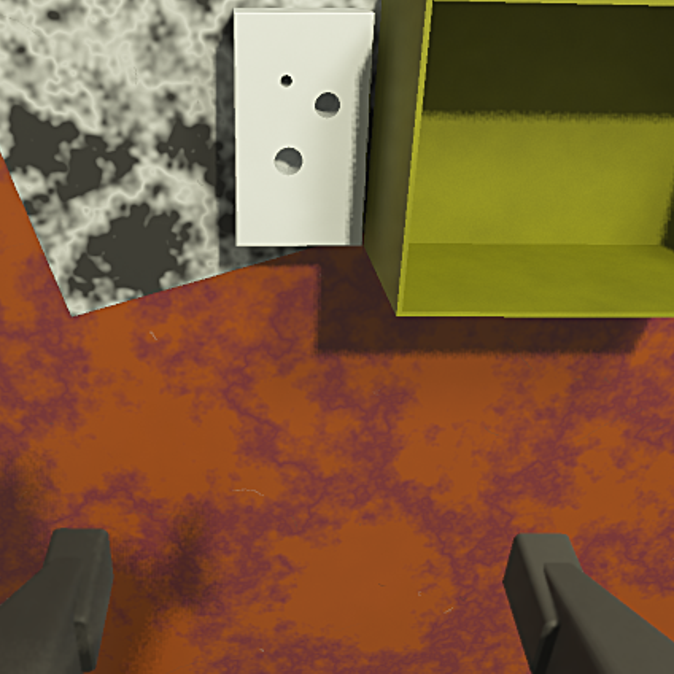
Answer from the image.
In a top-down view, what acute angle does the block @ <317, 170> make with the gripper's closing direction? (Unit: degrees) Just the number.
89
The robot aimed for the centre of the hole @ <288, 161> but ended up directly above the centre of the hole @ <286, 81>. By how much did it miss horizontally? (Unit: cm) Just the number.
3.2
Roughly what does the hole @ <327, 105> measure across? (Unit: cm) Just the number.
1.0
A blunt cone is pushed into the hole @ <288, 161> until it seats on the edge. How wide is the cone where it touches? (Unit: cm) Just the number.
1.2
